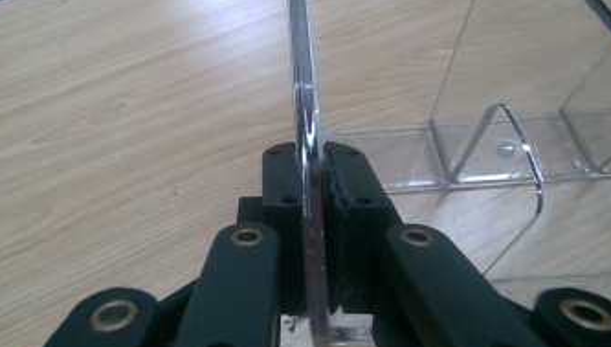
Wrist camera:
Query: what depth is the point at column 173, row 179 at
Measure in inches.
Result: 10in
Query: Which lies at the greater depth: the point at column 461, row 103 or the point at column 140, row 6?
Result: the point at column 140, row 6
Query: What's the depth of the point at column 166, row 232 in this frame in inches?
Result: 9in
